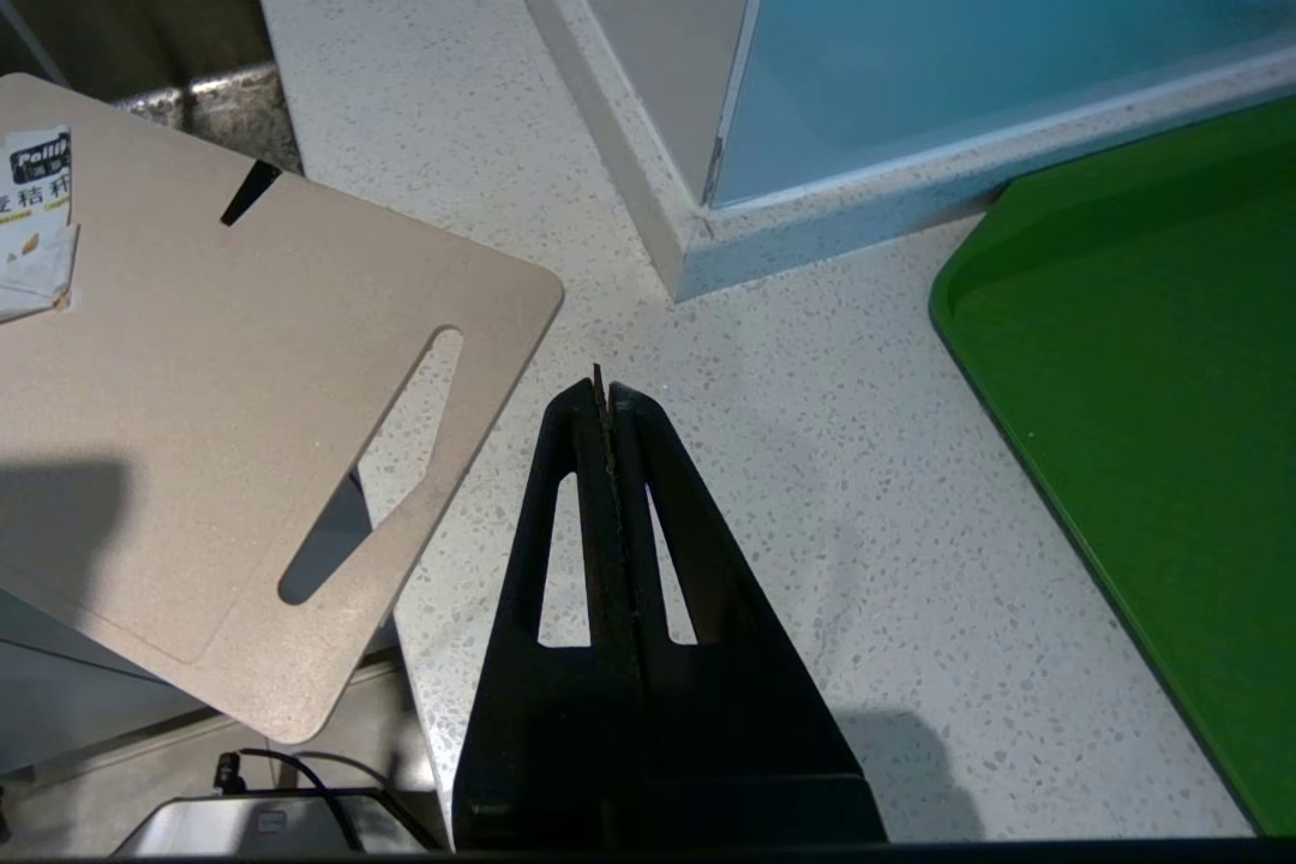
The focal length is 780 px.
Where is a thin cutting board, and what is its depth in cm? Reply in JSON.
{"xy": [111, 445], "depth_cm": 35.6}
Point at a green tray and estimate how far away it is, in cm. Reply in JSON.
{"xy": [1113, 304], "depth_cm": 36.9}
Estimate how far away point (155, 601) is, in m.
0.326
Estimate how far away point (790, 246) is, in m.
0.366
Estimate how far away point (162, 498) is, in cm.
34.4
